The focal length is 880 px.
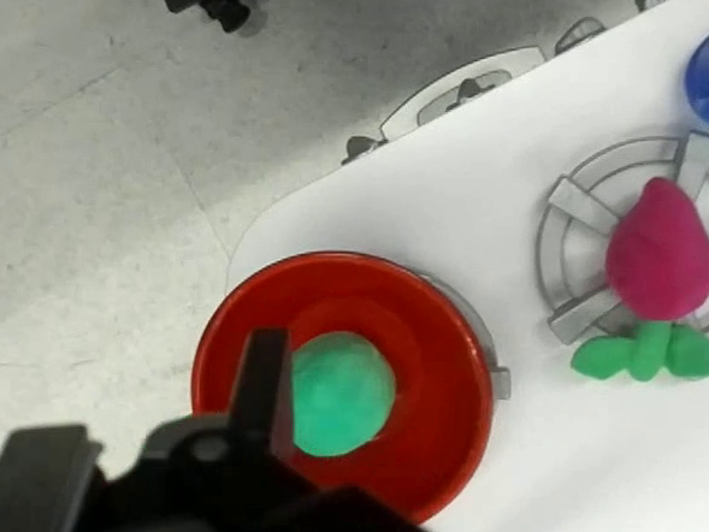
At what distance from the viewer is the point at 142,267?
40.67 inches

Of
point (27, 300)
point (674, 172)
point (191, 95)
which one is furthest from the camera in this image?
point (27, 300)

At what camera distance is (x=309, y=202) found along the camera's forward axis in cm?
52.6

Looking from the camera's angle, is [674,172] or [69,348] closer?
[674,172]

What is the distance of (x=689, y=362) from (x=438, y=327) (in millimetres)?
135

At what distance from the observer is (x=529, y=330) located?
515 mm

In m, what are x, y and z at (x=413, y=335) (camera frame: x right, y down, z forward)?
(0.033, 0.039, 0.494)

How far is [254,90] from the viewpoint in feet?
3.198

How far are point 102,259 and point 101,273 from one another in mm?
17

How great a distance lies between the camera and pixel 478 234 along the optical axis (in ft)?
1.679

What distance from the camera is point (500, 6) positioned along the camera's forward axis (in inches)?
36.23

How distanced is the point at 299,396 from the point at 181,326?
24.28 inches

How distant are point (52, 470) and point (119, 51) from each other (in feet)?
3.104

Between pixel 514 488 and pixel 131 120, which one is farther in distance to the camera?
pixel 131 120

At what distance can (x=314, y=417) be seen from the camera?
0.448 metres

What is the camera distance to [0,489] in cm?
10.6

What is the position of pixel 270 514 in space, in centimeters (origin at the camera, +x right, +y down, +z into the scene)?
(-0.9, 2.7, 9.7)

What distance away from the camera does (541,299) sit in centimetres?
51.1

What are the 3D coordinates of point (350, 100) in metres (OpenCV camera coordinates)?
(-0.004, -0.180, 0.962)

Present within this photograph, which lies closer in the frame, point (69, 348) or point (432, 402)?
point (432, 402)

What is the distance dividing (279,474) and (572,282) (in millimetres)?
416

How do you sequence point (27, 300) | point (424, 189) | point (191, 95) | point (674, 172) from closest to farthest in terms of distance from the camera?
1. point (674, 172)
2. point (424, 189)
3. point (191, 95)
4. point (27, 300)

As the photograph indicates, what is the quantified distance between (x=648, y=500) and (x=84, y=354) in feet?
2.413
